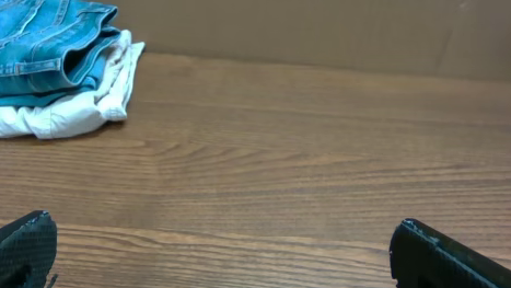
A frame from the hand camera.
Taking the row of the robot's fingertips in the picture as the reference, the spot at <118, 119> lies above it.
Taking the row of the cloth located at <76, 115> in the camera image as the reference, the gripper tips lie below it.
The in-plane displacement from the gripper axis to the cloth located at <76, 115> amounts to 16.0 cm left and 10.2 cm down.
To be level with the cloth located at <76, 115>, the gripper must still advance 26.2 cm.
